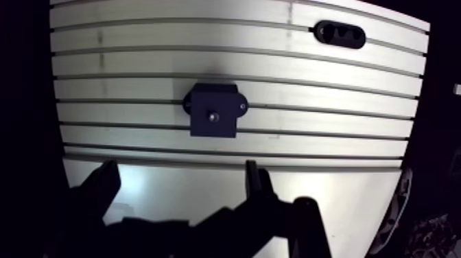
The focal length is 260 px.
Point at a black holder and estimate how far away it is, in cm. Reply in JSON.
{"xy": [215, 105], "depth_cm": 40.9}
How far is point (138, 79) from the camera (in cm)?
45.9
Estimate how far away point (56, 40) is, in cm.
42.1
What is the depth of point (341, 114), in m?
0.491
